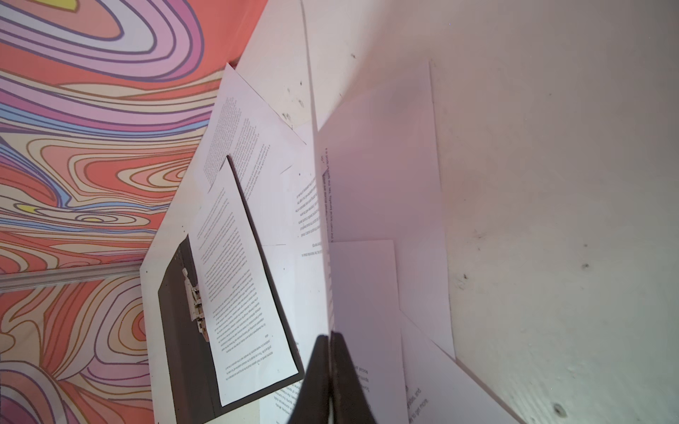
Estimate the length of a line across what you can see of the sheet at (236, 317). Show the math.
Physical size ≈ 29.6 cm
Edges: (201, 208), (260, 389)
Size in pixels = √((260 − 201)² + (389 − 208)²) = 190 px
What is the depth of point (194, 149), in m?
0.521
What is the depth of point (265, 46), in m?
0.315
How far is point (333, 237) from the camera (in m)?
0.229
